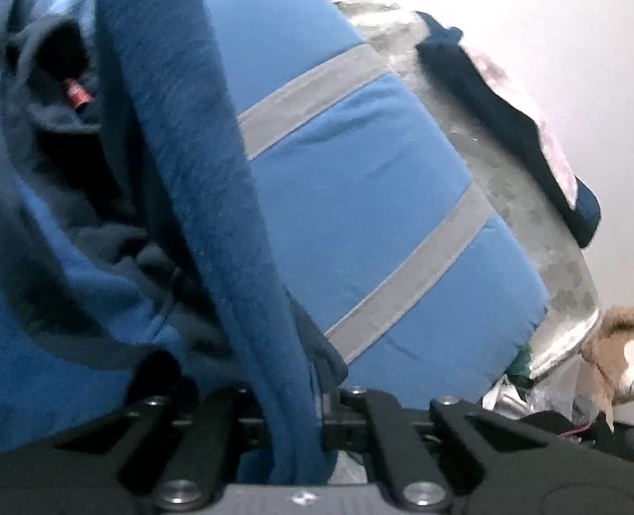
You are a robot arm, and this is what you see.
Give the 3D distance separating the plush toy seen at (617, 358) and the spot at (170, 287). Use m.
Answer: Approx. 0.827 meters
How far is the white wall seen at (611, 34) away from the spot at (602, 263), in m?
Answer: Approx. 0.509 meters
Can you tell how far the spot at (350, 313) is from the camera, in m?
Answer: Approx. 0.400 meters
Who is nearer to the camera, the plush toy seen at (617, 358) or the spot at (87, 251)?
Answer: The spot at (87, 251)
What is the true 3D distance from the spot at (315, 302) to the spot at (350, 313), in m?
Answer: Approx. 0.036 meters
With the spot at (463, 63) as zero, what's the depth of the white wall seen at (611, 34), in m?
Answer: Approx. 0.156 meters
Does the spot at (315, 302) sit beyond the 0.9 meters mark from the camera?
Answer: No
